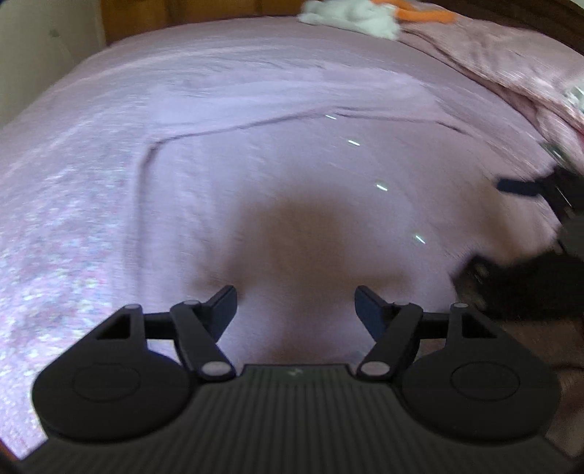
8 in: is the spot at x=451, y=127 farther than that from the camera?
Yep.
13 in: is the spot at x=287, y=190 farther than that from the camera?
Nope.
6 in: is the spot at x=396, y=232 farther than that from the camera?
Yep.
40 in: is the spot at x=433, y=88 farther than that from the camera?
Nope.
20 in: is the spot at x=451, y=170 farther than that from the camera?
Nope.
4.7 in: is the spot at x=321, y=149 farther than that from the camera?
Yep.
